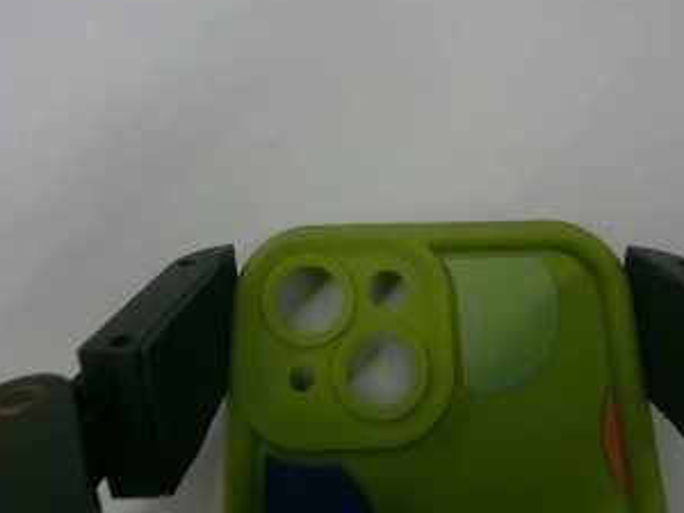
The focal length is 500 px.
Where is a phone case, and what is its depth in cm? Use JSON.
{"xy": [436, 393], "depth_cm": 8.1}
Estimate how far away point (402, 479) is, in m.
0.080
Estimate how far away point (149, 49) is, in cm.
12.5
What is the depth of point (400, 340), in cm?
8.6
